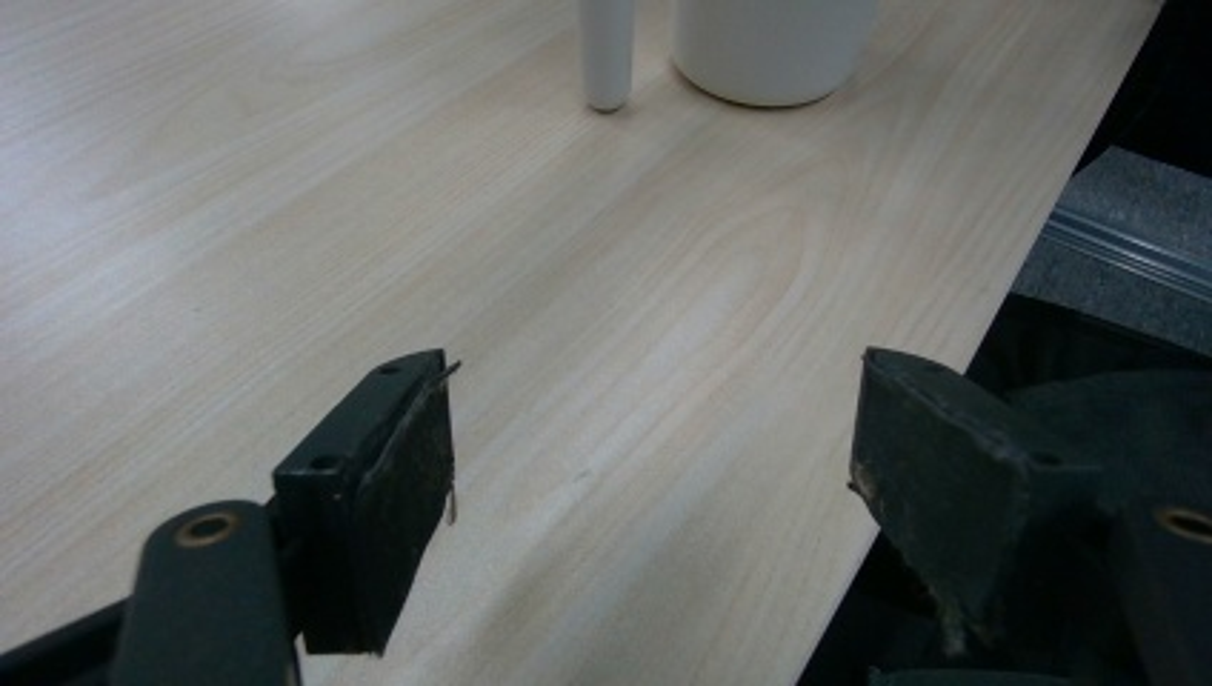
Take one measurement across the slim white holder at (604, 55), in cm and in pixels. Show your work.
Real size ≈ 1.8 cm
Opposite edges: (581, 57), (633, 57)
Apparent size = 633 − 581 = 52 px
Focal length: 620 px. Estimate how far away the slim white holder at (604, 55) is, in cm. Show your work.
Depth = focal length × real size ÷ apparent size = 620 × 1.8 ÷ 52 = 21.5 cm
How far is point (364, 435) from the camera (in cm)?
7.2
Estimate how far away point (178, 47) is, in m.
0.25
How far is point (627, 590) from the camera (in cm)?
12.7
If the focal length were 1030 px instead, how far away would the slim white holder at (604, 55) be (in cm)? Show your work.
Depth = focal length × real size ÷ apparent size = 1030 × 1.8 ÷ 52 = 35.7 cm
